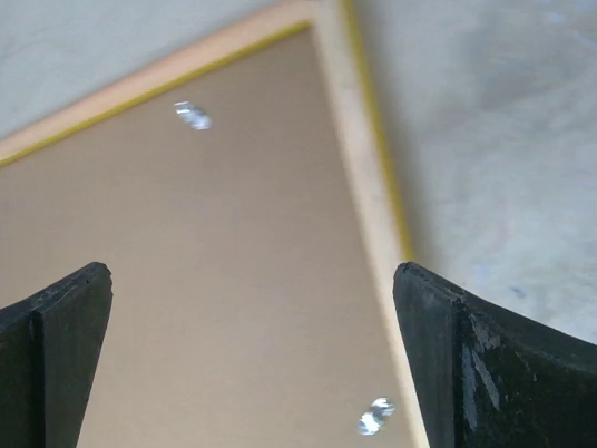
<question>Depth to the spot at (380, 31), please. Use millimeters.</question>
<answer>Roughly 239 millimeters</answer>
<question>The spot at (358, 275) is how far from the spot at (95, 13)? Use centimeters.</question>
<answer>Roughly 23.9 centimeters</answer>
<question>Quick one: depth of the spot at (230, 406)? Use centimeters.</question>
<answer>Roughly 29.4 centimeters</answer>
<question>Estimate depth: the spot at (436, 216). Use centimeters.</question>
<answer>Roughly 23.7 centimeters</answer>
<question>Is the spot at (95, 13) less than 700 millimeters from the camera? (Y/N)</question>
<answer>Y</answer>
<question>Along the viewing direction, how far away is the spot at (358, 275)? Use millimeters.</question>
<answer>Roughly 255 millimeters</answer>
